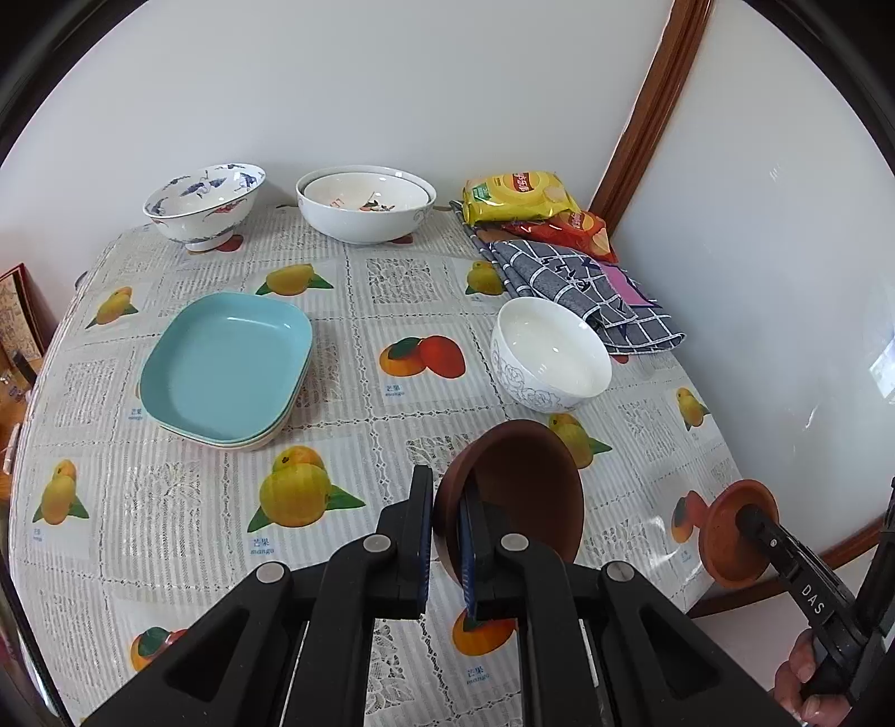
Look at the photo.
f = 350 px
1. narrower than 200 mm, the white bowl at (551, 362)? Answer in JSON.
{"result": true}
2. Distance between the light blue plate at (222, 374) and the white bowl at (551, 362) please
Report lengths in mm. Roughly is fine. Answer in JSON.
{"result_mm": 314}
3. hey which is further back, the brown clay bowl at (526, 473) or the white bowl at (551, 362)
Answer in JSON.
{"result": "white bowl"}
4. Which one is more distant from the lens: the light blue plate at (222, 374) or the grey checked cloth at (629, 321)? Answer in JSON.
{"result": "grey checked cloth"}
